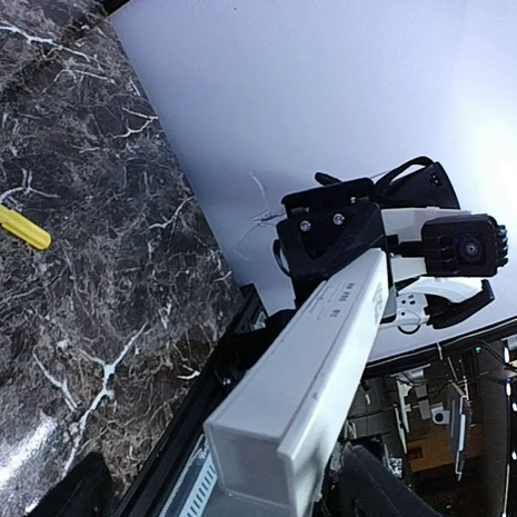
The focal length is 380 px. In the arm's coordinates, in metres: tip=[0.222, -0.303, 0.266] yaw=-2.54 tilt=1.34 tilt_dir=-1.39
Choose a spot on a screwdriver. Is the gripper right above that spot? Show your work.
Screwdriver: pixel (11, 219)
Going straight down, the gripper lands at: (227, 470)
Gap right in the picture ~ -0.002 m
Gap up in the picture ~ 0.226 m
Picture right, in the arm's axes = (cos(yaw), sin(yaw)) = (cos(-2.54), sin(-2.54)) = (-0.824, -0.566)
Picture up, in the arm's axes = (-sin(yaw), cos(yaw)) = (0.566, -0.824)
Move = gap right * picture right + gap up * picture up = -0.002 * (-0.824, -0.566) + 0.226 * (0.566, -0.824) = (0.130, -0.185) m
Goal = tip + move = (0.222, -0.303) + (0.130, -0.185) = (0.352, -0.488) m
Distance to move = sqrt(0.130**2 + (-0.185)**2) = 0.226 m
Lined up (within 0.02 m)? 0.226 >= 0.02, so no
